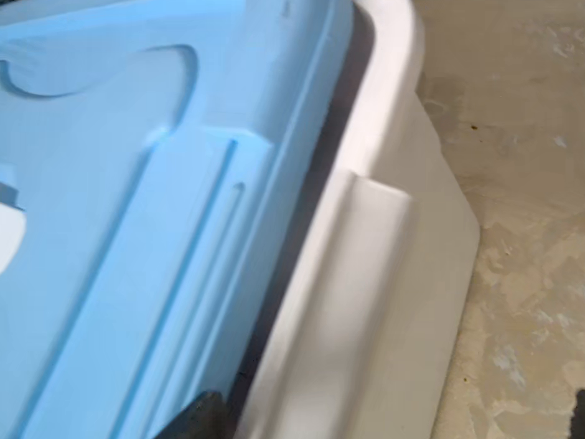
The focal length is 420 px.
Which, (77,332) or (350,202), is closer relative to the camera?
(350,202)

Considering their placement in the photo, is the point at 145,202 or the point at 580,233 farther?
the point at 580,233

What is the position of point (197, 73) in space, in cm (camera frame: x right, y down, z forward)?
(-2.9, -4.5, 14.6)

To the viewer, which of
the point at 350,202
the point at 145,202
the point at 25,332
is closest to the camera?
the point at 350,202

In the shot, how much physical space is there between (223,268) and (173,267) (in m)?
0.018

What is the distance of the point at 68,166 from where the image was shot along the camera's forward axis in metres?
0.177

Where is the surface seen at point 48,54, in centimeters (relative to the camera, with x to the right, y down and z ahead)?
(-10.9, -7.3, 22.5)

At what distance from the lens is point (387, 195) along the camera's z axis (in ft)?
0.371

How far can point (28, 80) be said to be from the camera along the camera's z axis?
22.9cm

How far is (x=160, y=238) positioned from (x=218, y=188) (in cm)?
2.3

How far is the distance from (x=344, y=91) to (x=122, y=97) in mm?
85

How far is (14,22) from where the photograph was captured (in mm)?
253

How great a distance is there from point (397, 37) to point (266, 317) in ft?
0.271

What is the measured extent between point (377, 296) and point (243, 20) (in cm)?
8.8

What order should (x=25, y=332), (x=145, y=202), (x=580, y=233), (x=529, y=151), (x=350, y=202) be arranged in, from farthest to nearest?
(x=529, y=151)
(x=580, y=233)
(x=25, y=332)
(x=145, y=202)
(x=350, y=202)

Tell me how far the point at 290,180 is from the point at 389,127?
0.030 meters

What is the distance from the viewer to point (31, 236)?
0.179 metres

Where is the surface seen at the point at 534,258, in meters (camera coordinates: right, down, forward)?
(0.143, 0.023, 0.226)

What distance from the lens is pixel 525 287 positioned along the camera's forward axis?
22.5cm

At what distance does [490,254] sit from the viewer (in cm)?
24.3

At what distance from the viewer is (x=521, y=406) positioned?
21.2cm

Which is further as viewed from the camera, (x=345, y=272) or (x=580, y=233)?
(x=580, y=233)

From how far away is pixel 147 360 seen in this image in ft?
0.398
